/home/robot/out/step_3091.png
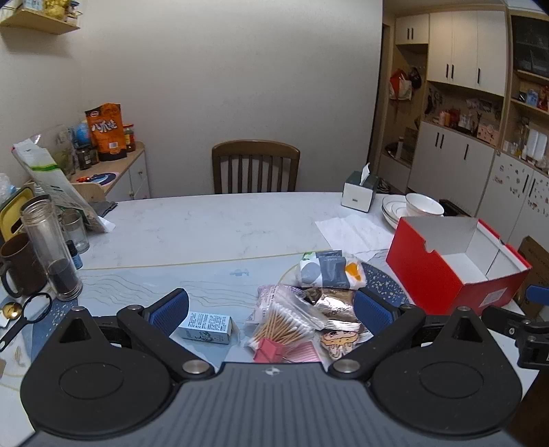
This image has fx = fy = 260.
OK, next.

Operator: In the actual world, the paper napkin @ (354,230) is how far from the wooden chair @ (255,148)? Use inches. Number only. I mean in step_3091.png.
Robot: 32.9
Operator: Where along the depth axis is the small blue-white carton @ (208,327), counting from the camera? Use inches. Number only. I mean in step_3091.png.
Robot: 12.6
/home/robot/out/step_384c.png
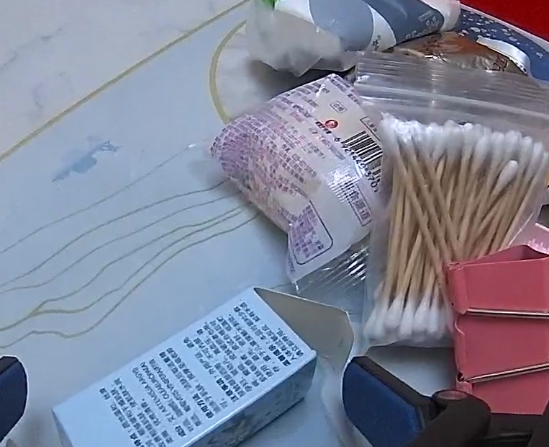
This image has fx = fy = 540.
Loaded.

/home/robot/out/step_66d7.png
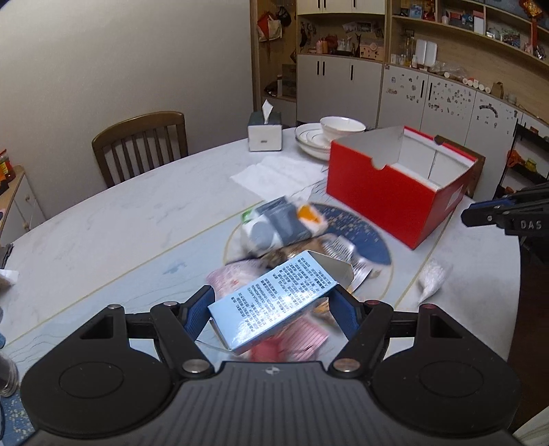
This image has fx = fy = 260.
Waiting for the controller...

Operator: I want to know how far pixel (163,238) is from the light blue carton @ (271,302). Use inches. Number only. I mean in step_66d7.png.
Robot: 12.5
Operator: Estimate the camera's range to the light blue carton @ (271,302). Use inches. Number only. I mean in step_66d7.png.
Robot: 5.2
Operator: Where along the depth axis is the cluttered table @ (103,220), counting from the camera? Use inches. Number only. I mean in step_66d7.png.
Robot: 17.2
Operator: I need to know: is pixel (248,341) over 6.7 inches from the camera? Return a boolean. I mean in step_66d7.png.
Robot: False
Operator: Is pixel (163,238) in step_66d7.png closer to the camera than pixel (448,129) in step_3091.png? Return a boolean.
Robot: True
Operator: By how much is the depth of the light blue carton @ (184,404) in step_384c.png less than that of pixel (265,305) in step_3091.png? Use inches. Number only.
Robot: 8.6
